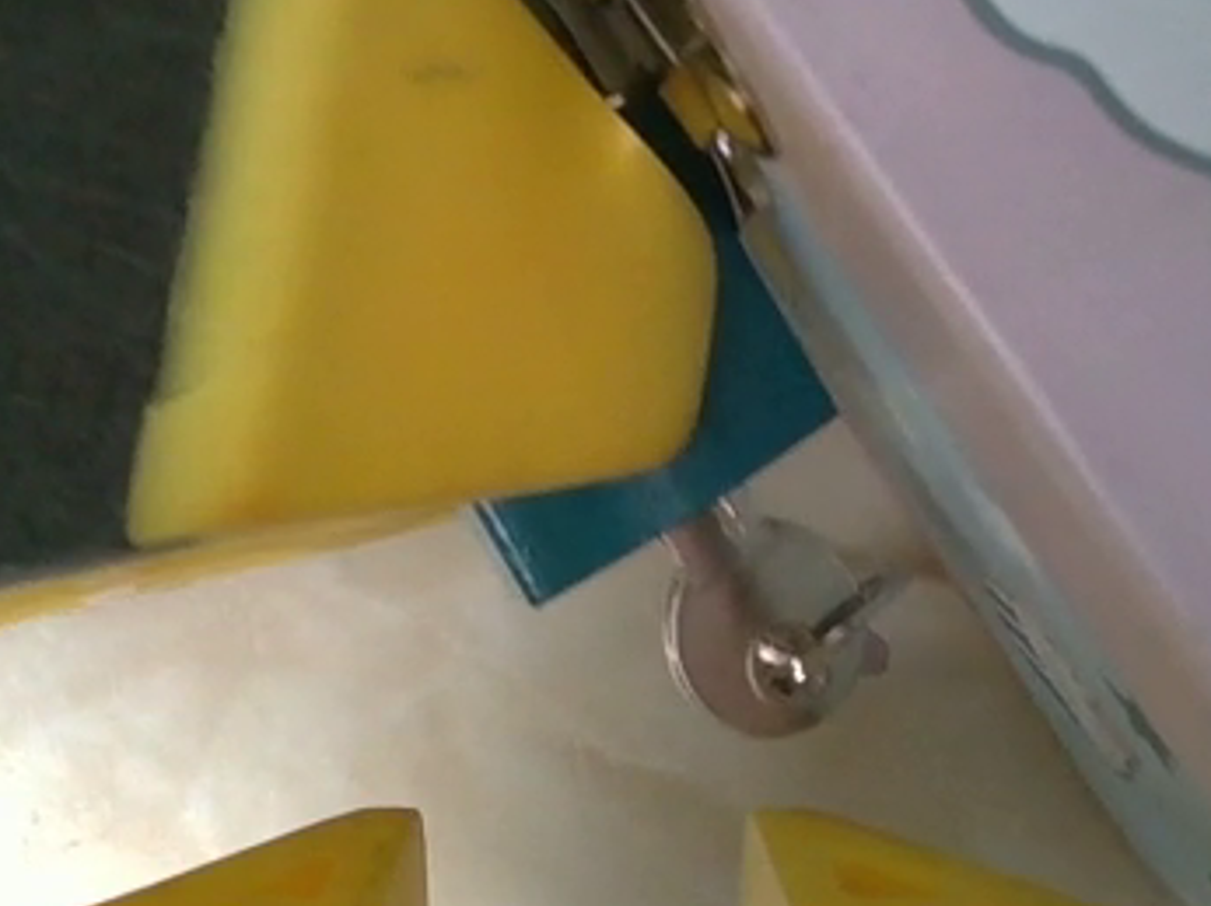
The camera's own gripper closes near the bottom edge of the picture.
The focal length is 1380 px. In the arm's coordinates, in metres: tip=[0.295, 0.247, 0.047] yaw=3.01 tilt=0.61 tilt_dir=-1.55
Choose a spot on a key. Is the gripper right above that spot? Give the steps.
Key: pixel (771, 634)
Spot straight below the gripper: (625, 791)
Gap right in the picture ≈ 0.014 m
Gap up in the picture ≈ 0.014 m
Picture right, in the arm's axes = (cos(yaw), sin(yaw)) = (cos(3.01), sin(3.01)) = (-0.991, 0.131)
Picture up, in the arm's axes = (-sin(yaw), cos(yaw)) = (-0.131, -0.991)
Move = gap right · picture right + gap up · picture up = 0.014 · (-0.991, 0.131) + 0.014 · (-0.131, -0.991) = (-0.016, -0.012) m
Goal = tip + move = (0.295, 0.247) + (-0.016, -0.012) = (0.279, 0.235) m
Length of the move = √((-0.016)² + (-0.012)²) = 0.02000 m
Lined up (within 0.02 m)? 0.02000 ≥ 0.02, so no
